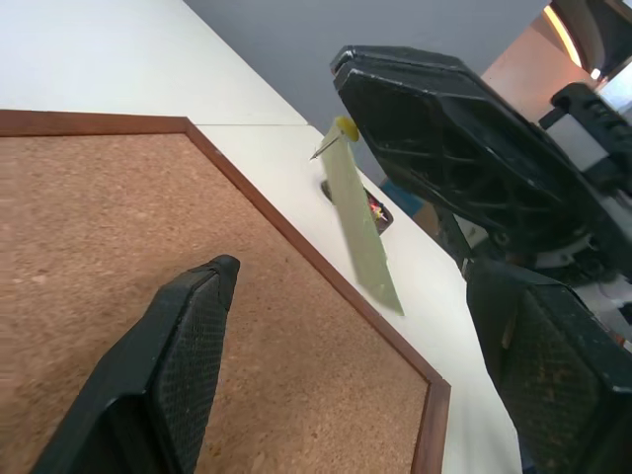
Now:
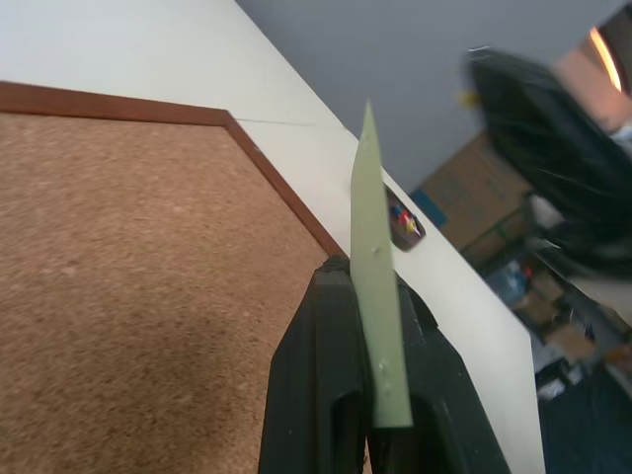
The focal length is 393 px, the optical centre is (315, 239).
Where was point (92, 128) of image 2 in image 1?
[51, 146]
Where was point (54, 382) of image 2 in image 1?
[33, 378]
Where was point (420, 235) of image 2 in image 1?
[387, 221]
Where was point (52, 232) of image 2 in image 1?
[20, 245]
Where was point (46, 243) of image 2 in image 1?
[15, 255]
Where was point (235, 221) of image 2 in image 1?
[199, 222]
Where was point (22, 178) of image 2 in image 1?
out of view
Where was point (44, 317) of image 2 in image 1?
[19, 322]
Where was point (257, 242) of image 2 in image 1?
[222, 240]
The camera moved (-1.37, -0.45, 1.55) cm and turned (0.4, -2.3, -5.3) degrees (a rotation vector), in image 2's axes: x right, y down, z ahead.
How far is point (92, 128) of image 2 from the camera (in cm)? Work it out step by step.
In image 1: (51, 146)
Lens distortion: small
Without the rotation = (51, 146) rotated by (-0.4, 2.3, 5.3) degrees = (83, 129)
Disparity in x = 83 - 92 = -9 px, too small to triangulate
Depth by eye: about 19.7 cm
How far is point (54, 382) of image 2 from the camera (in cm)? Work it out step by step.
In image 1: (33, 378)
Lens distortion: small
Without the rotation = (33, 378) rotated by (-0.4, 2.3, 5.3) degrees = (44, 352)
Disparity in y = 352 - 382 = -30 px
Pixels from centre = 352 - 239 = 113 px
Depth = (focal length * move down - pixels from centre * move ahead) / disparity = (393 * (-0.45) - 113 * 1.55) / (-30) = (-176.85 - 175.15) / (-30) = -352 / (-30) = 11.7 cm
